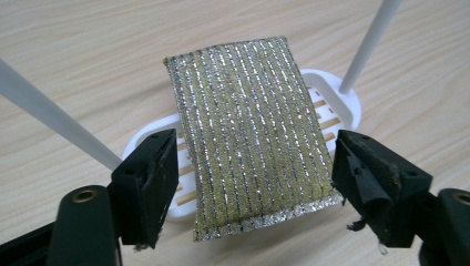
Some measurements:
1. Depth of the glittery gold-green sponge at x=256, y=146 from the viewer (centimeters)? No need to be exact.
14 cm
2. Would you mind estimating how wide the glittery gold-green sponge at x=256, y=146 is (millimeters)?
80 mm
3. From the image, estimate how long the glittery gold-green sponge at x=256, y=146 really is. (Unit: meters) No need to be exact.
0.12 m
